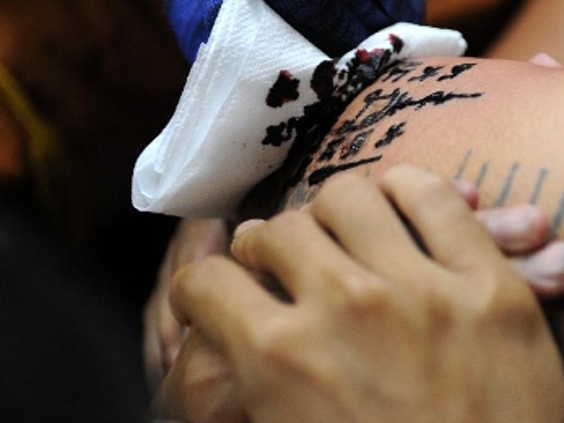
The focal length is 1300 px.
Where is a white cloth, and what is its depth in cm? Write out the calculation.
Location: (249, 100)
Edges: (132, 191), (412, 25)
Apparent size = √((412 − 132)² + (191 − 25)²) = 326 px
True size ≈ 12.1 cm
Distance from the camera = focal length × true size / apparent size = 1300 × 12.1 / 326 = 48.3 cm
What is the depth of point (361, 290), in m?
0.398
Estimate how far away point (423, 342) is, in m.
0.398
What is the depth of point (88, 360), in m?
0.325
